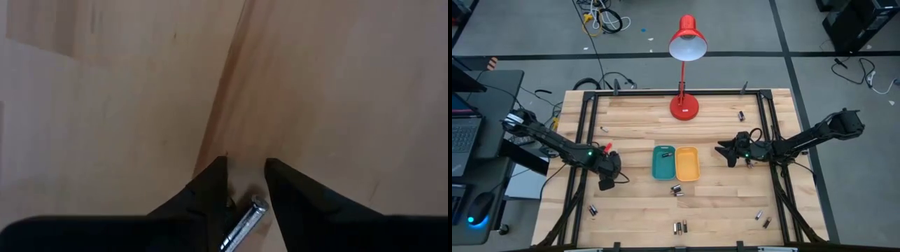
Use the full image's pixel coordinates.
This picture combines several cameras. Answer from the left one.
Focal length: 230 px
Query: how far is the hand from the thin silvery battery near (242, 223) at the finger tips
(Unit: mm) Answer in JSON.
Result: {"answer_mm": 27}
